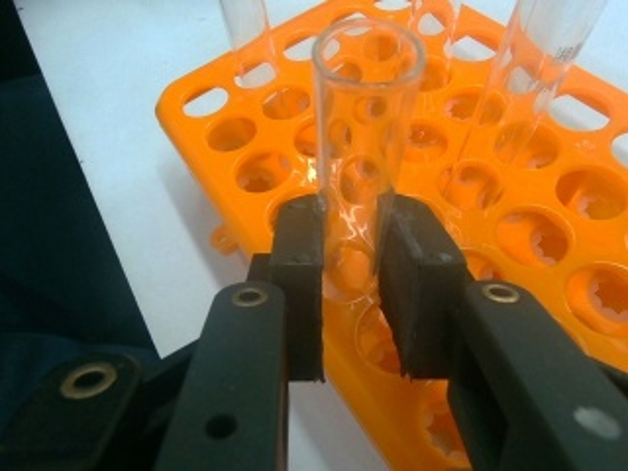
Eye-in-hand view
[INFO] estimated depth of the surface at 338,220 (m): 0.09
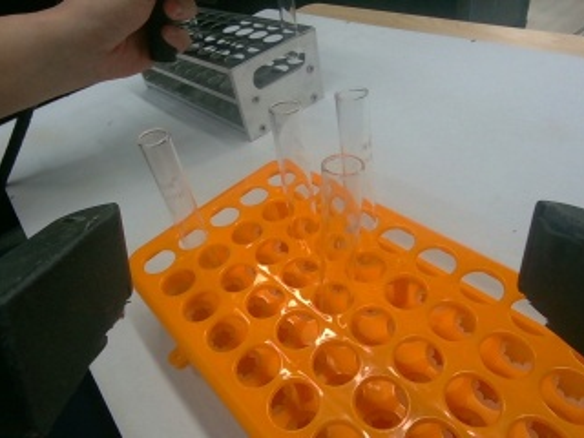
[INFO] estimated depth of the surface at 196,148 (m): 0.40
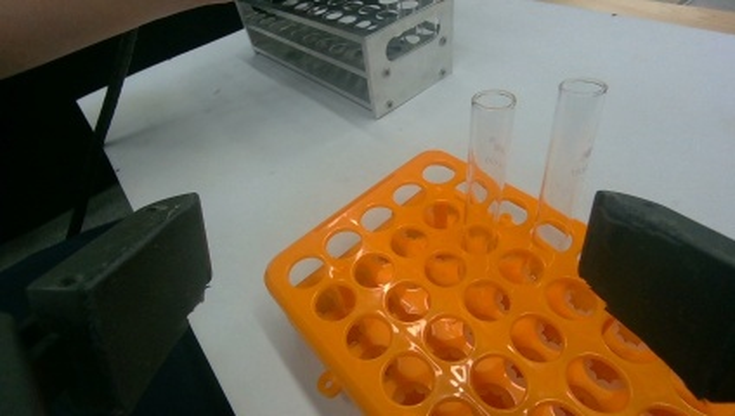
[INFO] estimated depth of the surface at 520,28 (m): 0.42
